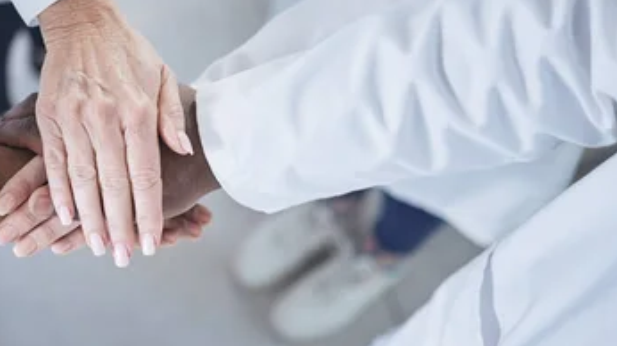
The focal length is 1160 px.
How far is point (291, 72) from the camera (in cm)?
121.0
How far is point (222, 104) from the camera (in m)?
1.264
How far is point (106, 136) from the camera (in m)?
1.275
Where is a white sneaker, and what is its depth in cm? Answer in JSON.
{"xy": [332, 296], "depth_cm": 190.6}
